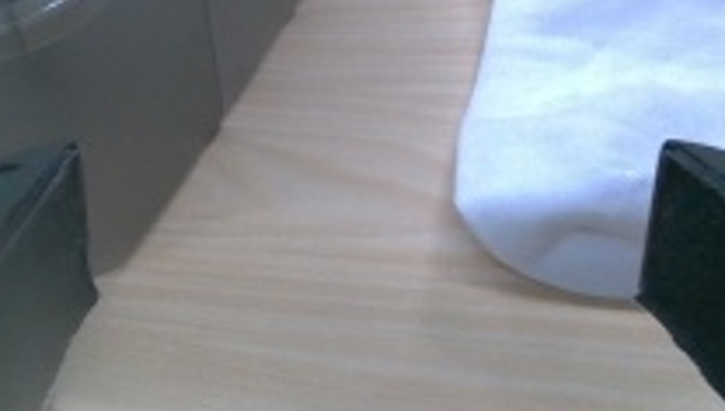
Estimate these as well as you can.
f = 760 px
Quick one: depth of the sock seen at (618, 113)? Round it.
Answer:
21 cm.
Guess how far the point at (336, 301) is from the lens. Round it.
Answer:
18 cm.
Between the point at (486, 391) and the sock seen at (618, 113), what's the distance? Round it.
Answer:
9 cm.
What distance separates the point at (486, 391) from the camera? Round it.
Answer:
16 cm.
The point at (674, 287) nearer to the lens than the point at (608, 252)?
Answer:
Yes.
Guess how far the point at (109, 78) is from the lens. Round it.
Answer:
17 cm.
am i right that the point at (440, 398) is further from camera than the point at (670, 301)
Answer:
Yes.
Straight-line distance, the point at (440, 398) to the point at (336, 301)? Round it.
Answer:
3 cm.
